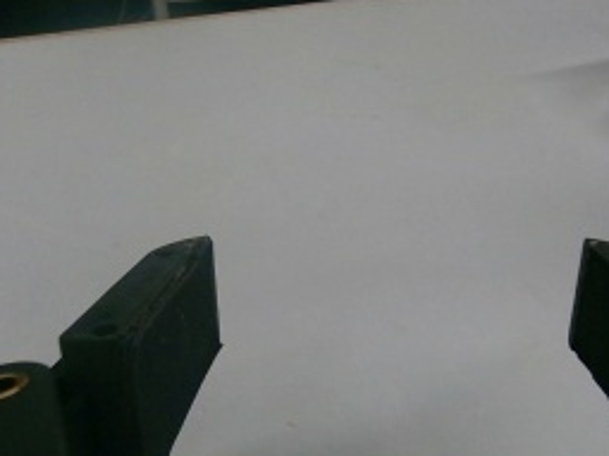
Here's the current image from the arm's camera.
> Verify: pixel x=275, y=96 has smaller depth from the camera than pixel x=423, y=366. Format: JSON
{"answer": false}
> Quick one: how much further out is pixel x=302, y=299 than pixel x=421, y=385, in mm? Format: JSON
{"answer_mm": 29}
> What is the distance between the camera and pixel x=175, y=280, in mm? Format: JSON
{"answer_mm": 85}
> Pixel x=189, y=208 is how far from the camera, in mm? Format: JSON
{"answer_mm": 250}
